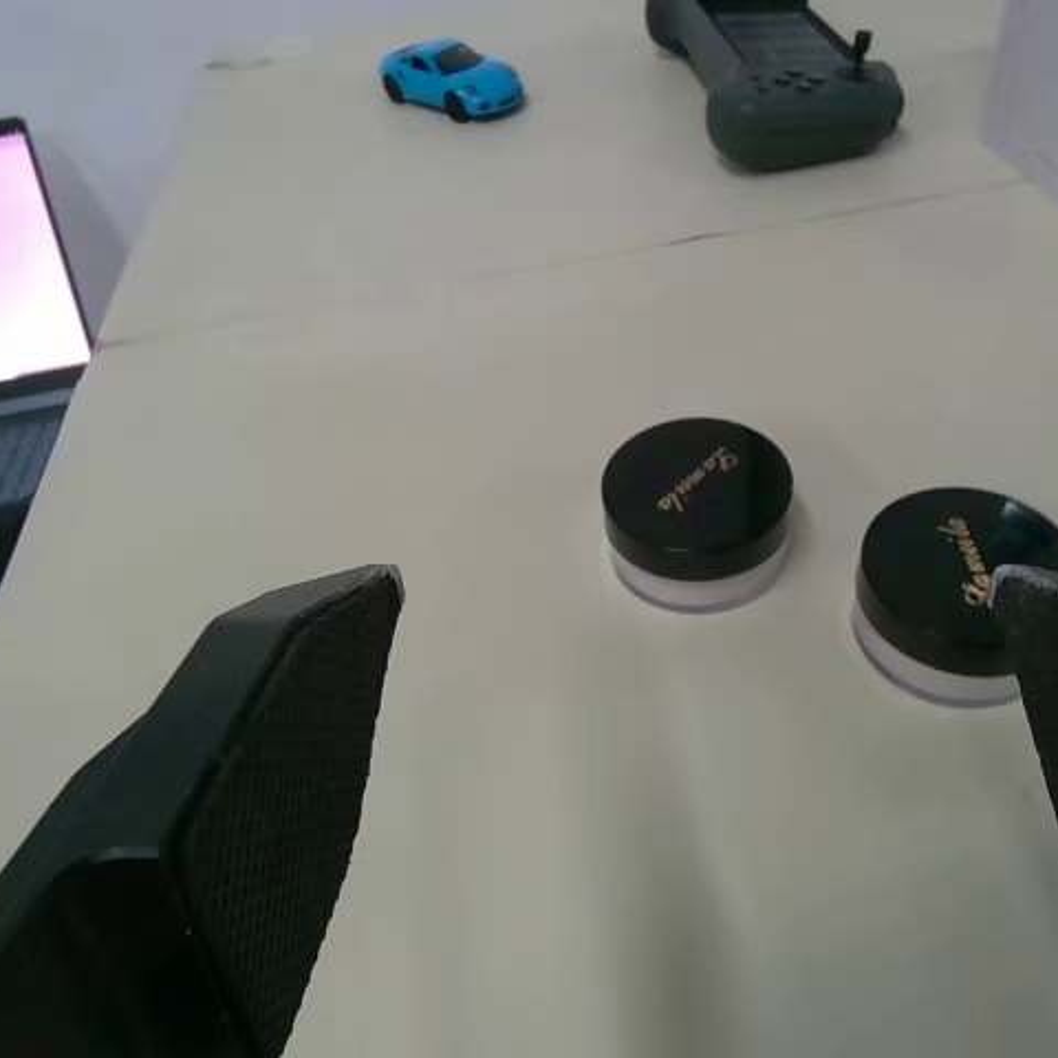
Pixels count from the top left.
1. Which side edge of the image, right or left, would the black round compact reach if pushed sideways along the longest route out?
Left.
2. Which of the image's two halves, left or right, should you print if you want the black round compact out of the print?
Left.
